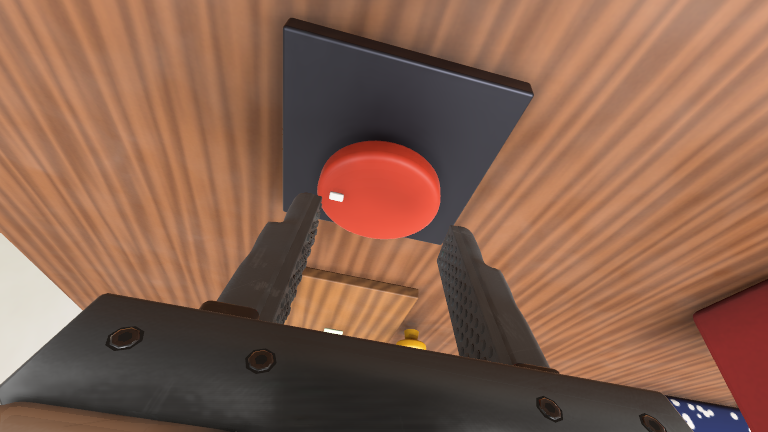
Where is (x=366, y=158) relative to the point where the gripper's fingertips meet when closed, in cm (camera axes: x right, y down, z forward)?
(-0.8, -3.5, 2.3)

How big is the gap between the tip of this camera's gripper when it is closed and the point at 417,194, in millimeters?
46

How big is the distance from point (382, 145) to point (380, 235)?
2.59 inches

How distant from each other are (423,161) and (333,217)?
0.219 feet

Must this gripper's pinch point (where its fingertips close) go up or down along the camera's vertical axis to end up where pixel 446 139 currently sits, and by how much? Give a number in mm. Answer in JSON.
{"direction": "up", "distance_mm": 51}

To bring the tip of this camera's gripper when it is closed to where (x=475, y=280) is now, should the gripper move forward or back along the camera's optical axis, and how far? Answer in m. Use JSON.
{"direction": "back", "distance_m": 0.037}

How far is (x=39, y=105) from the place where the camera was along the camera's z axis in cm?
22.7

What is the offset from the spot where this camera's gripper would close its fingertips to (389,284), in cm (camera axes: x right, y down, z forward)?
(0.6, 6.5, 20.5)

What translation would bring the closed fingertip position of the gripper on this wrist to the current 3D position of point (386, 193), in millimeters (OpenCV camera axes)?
(2, -19, 40)

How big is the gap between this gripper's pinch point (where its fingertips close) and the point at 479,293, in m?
0.056

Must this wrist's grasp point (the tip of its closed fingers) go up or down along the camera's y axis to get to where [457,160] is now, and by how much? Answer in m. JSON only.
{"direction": "up", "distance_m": 0.040}

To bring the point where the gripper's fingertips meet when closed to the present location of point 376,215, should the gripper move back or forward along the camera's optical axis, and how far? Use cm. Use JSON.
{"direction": "forward", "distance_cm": 5.5}

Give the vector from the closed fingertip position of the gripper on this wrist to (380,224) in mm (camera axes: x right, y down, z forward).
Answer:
(-1, -1, 61)

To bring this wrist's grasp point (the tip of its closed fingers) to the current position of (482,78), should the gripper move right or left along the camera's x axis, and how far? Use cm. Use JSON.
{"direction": "right", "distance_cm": 5.1}

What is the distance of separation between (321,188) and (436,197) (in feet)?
0.213

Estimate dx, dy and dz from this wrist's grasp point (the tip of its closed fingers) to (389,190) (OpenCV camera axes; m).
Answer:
(0.004, -0.020, 0.038)

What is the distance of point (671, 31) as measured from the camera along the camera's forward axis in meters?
0.161

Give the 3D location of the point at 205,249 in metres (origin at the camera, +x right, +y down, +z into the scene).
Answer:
(-0.178, 0.033, 0.344)

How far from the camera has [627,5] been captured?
15.5 centimetres

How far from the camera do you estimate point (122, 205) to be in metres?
0.301
